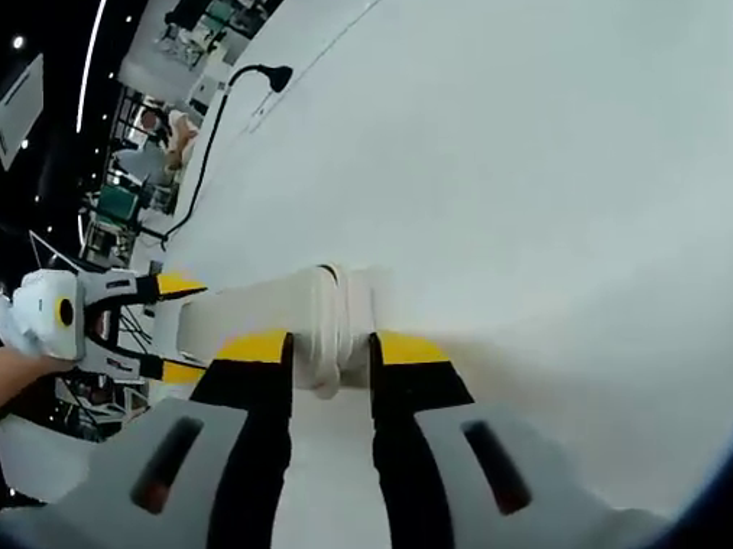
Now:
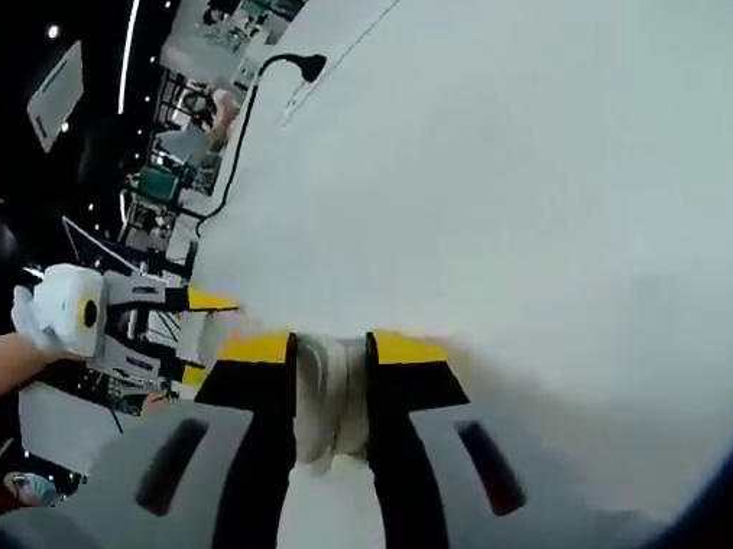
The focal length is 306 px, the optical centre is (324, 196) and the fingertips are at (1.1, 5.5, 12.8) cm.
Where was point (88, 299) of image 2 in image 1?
[64, 298]
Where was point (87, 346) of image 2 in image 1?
[67, 346]
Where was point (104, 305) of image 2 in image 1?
[80, 305]
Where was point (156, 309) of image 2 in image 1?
[129, 304]
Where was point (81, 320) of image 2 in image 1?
[59, 317]
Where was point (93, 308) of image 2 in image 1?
[69, 307]
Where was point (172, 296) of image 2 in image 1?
[143, 286]
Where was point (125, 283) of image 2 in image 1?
[98, 280]
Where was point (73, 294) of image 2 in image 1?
[48, 293]
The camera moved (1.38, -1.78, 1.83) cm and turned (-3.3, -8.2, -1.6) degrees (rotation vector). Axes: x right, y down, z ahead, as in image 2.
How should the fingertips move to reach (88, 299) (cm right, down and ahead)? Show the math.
In image 1: (64, 298)
Lens distortion: too large to triangulate
Depth: about 17.7 cm
Right of the camera: about -18.6 cm
Down from the camera: about 8.1 cm
From the fingertips = (right, down, depth) - fingertips = (-18.6, 8.1, 17.7) - (1.1, 5.5, 12.8) = (-19.7, 2.6, 4.9) cm
Between the fingers? no
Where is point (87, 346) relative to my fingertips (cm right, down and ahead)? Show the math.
In image 1: (67, 346)
Lens distortion: too large to triangulate
Depth: about 16.3 cm
Right of the camera: about -18.6 cm
Down from the camera: about 11.7 cm
From the fingertips = (right, down, depth) - fingertips = (-18.6, 11.7, 16.3) - (1.1, 5.5, 12.8) = (-19.7, 6.2, 3.5) cm
Between the fingers? no
